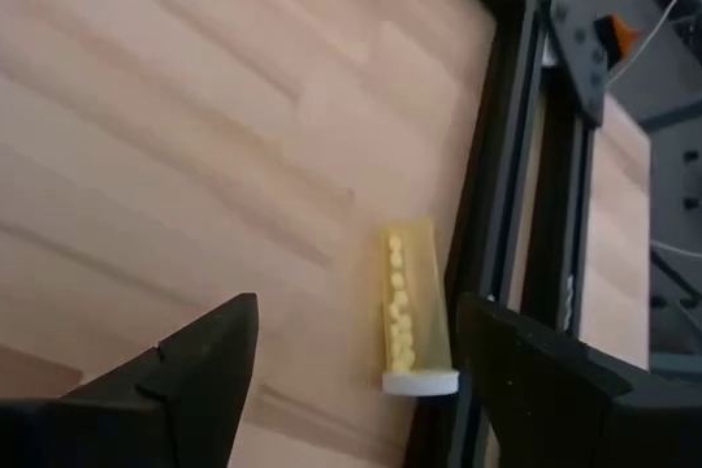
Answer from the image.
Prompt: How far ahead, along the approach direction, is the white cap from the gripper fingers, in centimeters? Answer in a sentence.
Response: To be level with the white cap, the gripper must still advance 2.8 centimetres.

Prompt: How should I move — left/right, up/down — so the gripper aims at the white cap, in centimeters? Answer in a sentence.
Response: Pointing the fingers straight at the white cap calls for a shift of 2.7 centimetres right and 4.8 centimetres down.

